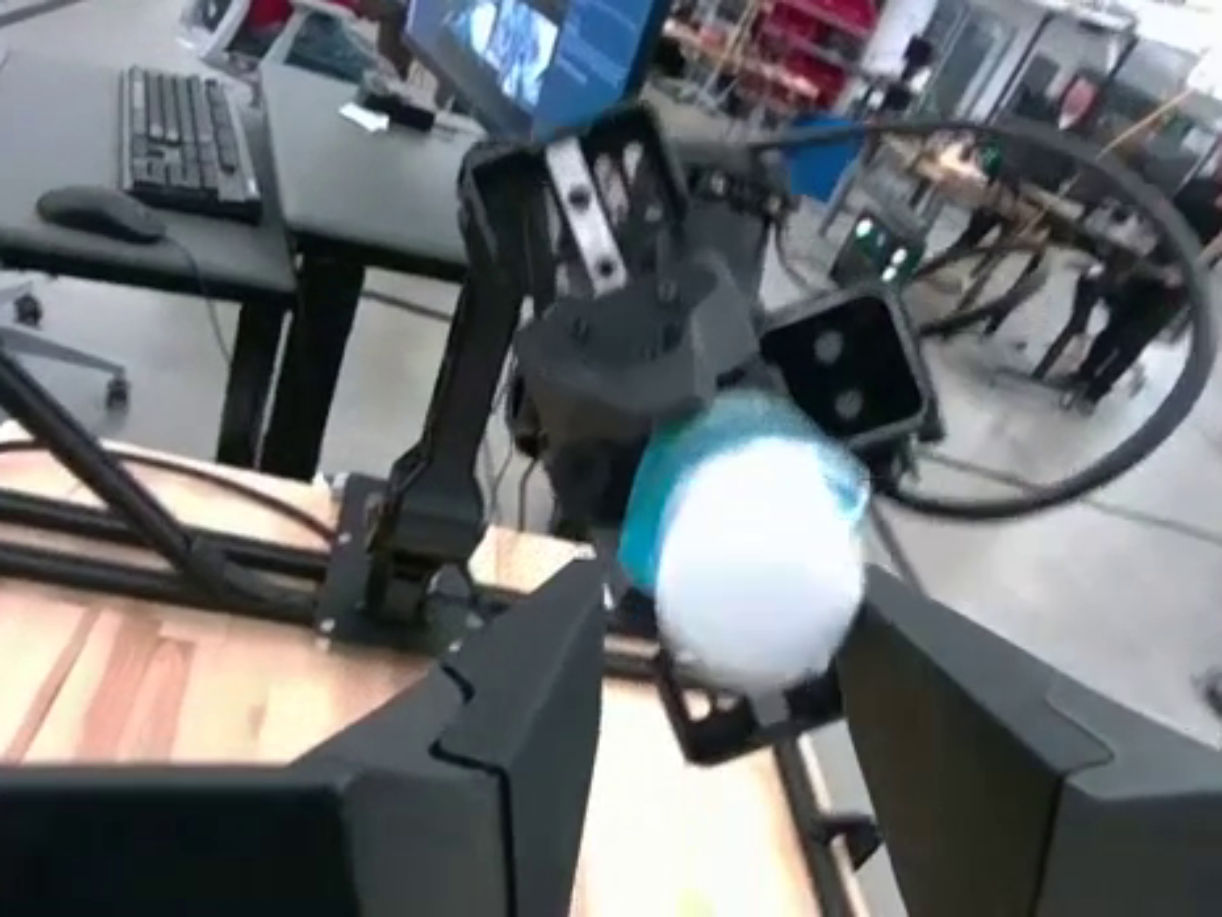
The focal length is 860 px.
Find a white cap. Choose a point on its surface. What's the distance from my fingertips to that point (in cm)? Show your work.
Where the fingertips would meet: at (722, 596), depth ≈ 10.9 cm
White cap: at (763, 555), depth ≈ 9.3 cm
Ahead = object depth - fingertip depth = 9.3 - 10.9 = -1.6 cm
Right of the fingertips ≈ 0.3 cm
Down from the fingertips ≈ -0.7 cm
Distance = √(ahead² + right² + down²) = √((-1.6)² + 0.3² + (-0.7)²) = 1.8 cm
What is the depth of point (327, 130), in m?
1.248
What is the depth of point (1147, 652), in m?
3.199
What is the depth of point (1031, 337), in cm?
551.8
